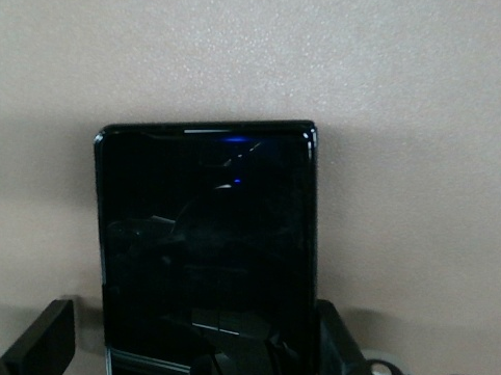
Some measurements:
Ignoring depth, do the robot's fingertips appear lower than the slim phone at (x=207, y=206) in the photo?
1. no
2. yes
2
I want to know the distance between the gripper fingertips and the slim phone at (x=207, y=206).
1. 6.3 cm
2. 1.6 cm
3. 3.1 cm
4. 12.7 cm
1
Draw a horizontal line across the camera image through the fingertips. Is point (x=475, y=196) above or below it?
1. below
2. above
2
